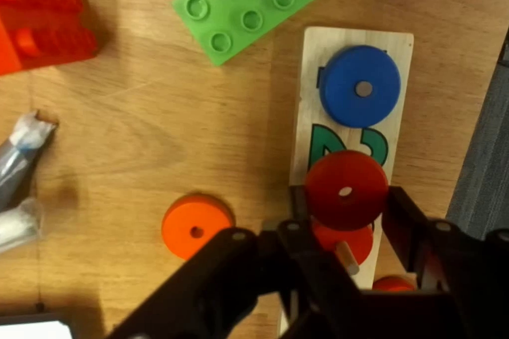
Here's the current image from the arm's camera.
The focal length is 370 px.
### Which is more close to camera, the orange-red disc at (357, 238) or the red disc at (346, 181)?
the red disc

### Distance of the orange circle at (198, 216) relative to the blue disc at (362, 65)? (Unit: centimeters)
11.2 cm

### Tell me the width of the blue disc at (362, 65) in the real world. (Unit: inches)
1.5 in

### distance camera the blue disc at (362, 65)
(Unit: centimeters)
16.7 cm

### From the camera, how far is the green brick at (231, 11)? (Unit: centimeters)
15.2 cm

